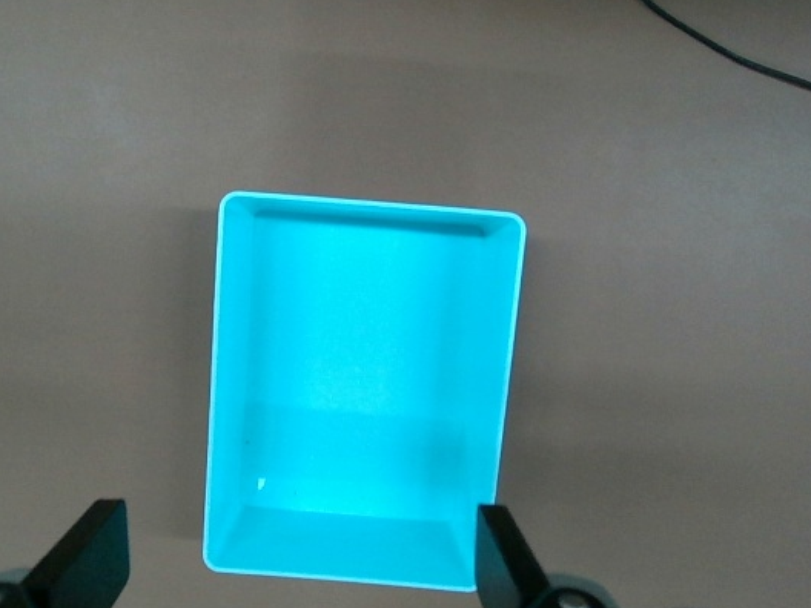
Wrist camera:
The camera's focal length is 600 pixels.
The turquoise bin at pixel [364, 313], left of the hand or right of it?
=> Right
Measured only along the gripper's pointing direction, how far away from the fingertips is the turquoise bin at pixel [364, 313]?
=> 41.7cm
